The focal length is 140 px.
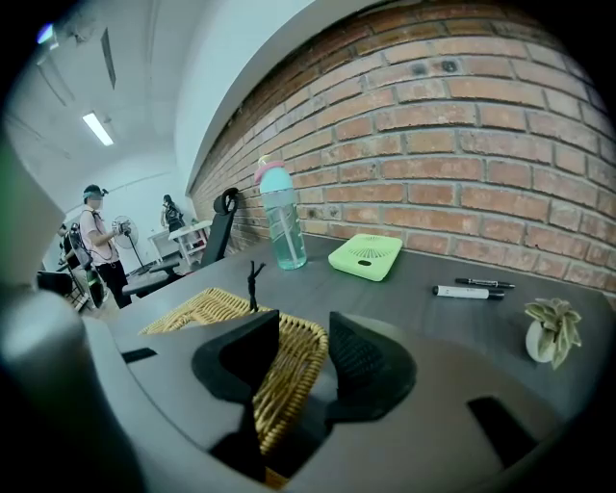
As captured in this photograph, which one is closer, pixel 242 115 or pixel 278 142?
pixel 278 142

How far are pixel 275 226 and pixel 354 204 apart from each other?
0.239 m

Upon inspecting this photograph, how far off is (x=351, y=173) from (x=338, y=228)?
183 millimetres

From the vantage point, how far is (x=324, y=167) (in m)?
0.427

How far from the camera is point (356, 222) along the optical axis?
42.9 cm

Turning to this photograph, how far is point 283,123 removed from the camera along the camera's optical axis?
1.496 feet

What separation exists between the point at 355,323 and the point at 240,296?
0.286 metres

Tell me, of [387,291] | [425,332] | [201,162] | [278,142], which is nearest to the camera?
[425,332]

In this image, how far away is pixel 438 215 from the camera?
26.5 centimetres

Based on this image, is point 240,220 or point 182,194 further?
point 182,194

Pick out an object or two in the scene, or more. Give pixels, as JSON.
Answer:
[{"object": "open tan wicker lid", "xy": [203, 307]}]

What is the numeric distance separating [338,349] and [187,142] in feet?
6.747

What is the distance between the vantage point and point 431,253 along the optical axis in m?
0.303

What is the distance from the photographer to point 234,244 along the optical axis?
141.6 centimetres

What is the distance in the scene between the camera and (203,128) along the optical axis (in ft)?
2.224

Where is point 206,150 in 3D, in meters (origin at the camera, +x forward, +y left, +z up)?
(0.958, 0.845, 0.781)

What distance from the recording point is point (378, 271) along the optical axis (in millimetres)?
255

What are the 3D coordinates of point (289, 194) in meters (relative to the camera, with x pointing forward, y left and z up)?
(0.305, 0.038, 0.107)
